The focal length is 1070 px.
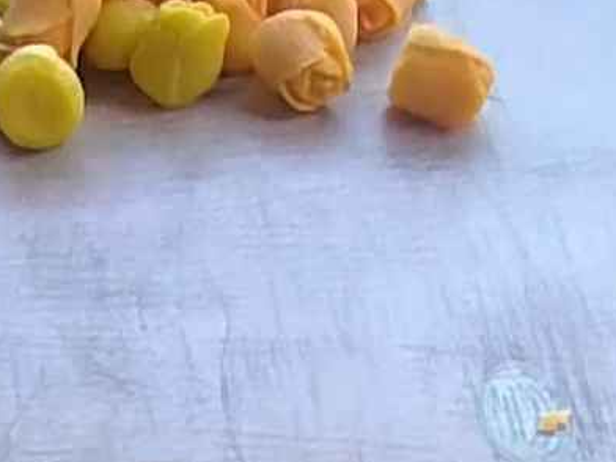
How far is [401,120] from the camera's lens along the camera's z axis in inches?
17.52

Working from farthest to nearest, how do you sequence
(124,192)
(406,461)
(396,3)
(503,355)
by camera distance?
(396,3), (124,192), (503,355), (406,461)

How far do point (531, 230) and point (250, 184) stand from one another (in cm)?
10.5

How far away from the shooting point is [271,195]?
0.40 m

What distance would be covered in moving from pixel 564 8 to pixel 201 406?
0.34m

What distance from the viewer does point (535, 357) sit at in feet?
1.11

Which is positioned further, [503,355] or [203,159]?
[203,159]

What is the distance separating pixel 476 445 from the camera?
311 millimetres

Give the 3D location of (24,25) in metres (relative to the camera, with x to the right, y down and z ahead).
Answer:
(-0.114, -0.082, 0.423)

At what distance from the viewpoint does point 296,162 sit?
16.54 inches

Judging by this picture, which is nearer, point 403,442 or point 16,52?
point 403,442

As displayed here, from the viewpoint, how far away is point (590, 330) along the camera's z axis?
34.9cm

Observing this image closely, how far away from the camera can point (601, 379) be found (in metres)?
0.33

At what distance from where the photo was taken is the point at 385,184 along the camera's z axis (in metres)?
0.41

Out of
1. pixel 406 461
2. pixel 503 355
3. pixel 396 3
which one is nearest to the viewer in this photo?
pixel 406 461

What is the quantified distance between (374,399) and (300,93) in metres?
0.16

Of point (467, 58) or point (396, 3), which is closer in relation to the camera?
point (467, 58)

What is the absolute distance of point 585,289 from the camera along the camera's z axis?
14.35 inches

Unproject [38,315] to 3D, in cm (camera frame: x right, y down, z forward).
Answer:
(-8.7, 2.7, 34.2)

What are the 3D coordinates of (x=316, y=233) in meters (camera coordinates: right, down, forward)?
(0.003, 0.001, 0.381)

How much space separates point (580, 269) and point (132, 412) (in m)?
0.16

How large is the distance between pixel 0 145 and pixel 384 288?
0.17m

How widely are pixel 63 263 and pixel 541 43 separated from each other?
0.908 feet
